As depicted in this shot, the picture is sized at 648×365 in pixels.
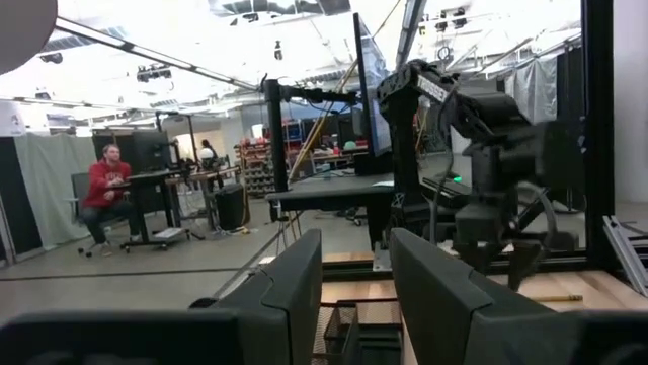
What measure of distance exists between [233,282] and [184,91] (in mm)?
3549

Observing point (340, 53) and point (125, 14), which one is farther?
point (340, 53)

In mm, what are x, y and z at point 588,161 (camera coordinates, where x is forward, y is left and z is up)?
(609, -492, 45)

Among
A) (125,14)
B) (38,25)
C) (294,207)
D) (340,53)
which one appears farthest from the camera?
(340,53)

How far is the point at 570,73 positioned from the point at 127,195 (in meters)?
5.413

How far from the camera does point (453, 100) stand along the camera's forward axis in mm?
480

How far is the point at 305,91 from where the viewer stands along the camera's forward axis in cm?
127.2

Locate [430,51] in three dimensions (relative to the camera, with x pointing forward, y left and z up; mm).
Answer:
(4646, -1481, 1915)

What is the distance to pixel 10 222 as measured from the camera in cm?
404.5

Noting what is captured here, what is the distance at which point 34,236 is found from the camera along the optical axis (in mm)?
4264

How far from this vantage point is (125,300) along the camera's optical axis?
2742mm

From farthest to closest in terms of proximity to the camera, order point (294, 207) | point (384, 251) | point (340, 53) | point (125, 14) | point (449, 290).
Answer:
1. point (340, 53)
2. point (125, 14)
3. point (294, 207)
4. point (384, 251)
5. point (449, 290)

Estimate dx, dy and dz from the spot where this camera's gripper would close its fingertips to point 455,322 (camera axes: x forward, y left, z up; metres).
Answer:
(-0.047, -0.015, -0.007)

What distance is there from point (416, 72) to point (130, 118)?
5.670 meters

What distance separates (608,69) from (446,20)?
4.511 metres

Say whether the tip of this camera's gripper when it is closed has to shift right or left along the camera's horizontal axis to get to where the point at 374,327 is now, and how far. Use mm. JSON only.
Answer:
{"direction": "right", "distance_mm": 67}

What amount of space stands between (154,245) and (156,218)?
2.046 ft

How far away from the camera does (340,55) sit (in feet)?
14.923

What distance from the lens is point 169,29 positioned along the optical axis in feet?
13.279

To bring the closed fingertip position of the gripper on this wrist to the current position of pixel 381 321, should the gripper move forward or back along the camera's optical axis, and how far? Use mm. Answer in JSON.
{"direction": "forward", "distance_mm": 438}

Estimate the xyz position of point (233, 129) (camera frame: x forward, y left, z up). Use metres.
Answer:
(5.207, 1.484, 0.899)

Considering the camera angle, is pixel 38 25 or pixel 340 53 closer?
pixel 38 25

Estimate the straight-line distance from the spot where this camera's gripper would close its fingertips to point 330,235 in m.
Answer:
3.604

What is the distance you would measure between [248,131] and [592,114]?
16.403 feet

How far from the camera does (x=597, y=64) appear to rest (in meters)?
0.576

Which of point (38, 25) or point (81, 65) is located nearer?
point (38, 25)

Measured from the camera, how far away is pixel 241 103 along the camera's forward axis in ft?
17.165
